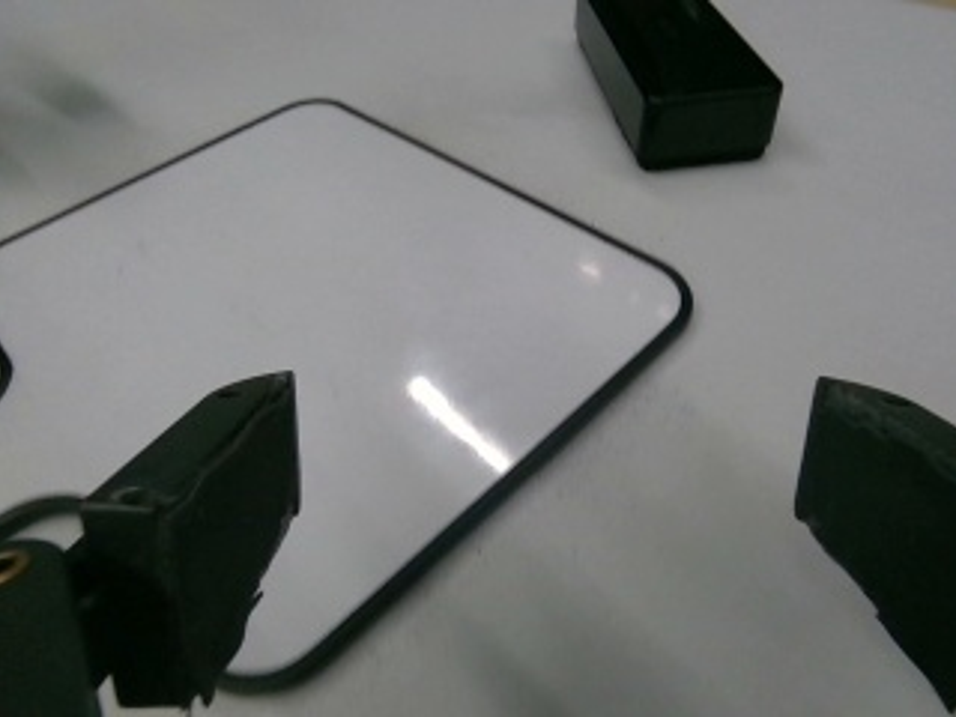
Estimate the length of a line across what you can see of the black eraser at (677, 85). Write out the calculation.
Actual span: about 7.0 cm
Edge pixels: (601, 85), (781, 85)
Span in the image = 781 - 601 = 180 px
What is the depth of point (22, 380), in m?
0.189
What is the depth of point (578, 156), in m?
0.250
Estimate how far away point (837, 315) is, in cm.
18.6
